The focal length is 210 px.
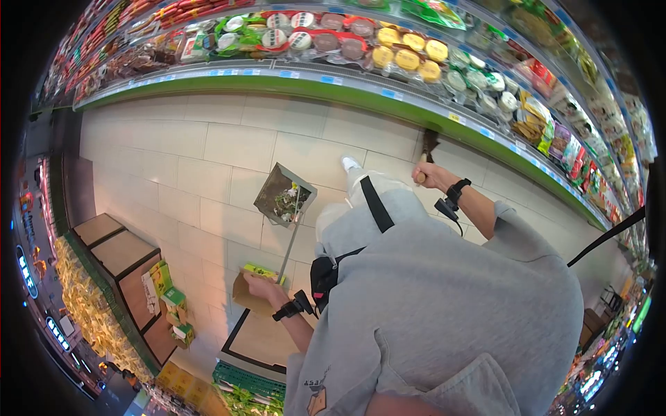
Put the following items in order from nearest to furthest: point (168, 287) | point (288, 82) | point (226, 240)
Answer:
point (288, 82) < point (226, 240) < point (168, 287)

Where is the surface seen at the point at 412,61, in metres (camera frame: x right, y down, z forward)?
(0.301, -0.601, 0.671)

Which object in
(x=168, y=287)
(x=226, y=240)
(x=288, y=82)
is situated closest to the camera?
(x=288, y=82)

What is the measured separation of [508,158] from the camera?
1047mm

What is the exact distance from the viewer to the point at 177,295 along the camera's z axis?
70.00 inches

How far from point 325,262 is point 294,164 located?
103.5 cm

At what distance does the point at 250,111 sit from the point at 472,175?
1.647 meters

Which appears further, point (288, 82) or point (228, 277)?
point (228, 277)

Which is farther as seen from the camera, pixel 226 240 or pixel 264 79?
pixel 226 240

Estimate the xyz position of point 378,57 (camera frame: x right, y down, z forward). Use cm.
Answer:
(16.2, -61.7, 69.2)

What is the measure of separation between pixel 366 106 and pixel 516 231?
1.140 metres

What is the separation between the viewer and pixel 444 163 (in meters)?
1.307

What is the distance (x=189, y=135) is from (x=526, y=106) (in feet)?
7.676

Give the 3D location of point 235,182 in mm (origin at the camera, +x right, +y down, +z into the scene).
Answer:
(-766, -208, 1464)

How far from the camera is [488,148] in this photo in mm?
1081

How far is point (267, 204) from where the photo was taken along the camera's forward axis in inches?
42.98

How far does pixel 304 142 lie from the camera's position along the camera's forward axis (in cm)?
134.8

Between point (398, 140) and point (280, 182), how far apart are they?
2.545ft

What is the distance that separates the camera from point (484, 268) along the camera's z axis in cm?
17.9

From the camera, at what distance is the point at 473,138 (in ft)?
3.587

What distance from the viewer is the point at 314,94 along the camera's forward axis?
114.7 cm

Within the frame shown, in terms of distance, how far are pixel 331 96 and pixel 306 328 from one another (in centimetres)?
118.5
